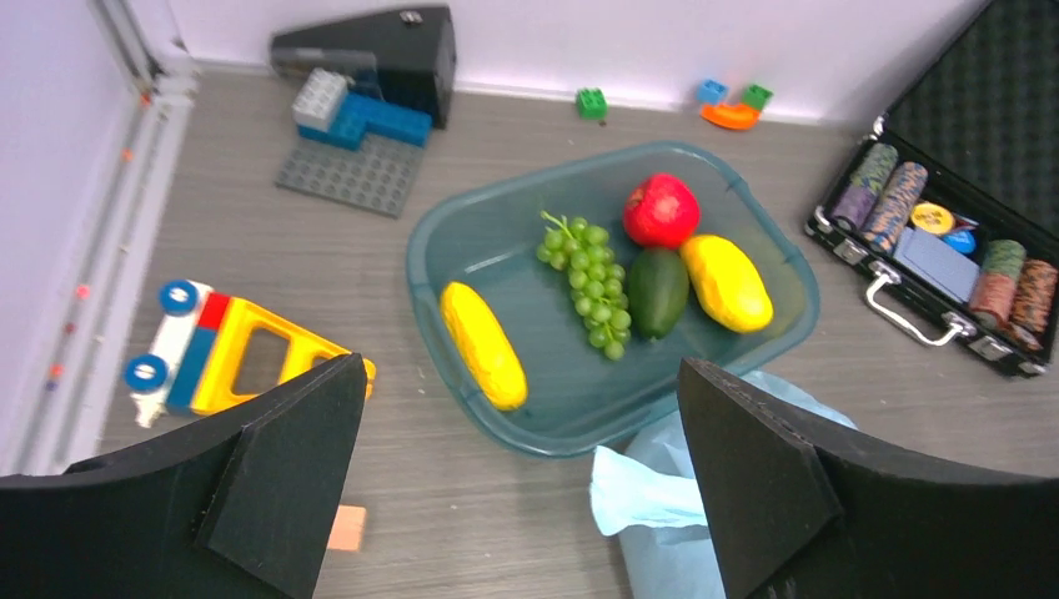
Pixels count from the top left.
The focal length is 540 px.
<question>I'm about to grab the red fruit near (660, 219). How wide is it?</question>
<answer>~7.5 cm</answer>
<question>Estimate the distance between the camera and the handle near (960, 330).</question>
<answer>~59.9 cm</answer>
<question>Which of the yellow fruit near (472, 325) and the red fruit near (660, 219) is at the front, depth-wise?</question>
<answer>the yellow fruit</answer>
